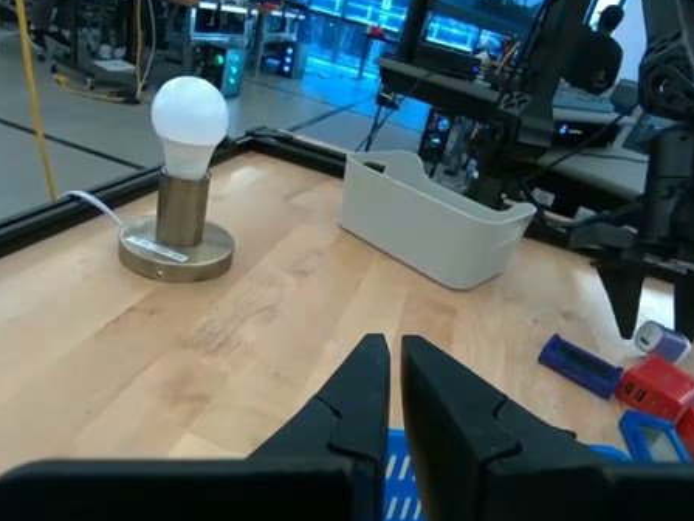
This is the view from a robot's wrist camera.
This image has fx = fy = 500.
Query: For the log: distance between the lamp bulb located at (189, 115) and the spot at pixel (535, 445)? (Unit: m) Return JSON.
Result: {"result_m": 0.372}
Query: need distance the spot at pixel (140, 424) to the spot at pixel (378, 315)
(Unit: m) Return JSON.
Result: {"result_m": 0.224}
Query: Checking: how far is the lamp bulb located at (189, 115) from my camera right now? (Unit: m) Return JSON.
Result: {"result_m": 0.379}
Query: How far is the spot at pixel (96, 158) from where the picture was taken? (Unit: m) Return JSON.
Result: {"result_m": 2.931}
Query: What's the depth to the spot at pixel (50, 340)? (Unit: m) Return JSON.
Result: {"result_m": 0.316}
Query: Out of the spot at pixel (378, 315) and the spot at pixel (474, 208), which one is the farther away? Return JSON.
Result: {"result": "spot at pixel (474, 208)"}
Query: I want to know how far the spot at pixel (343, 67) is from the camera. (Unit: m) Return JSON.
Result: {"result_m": 4.150}
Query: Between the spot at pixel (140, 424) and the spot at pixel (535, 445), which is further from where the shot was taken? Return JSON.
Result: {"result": "spot at pixel (140, 424)"}
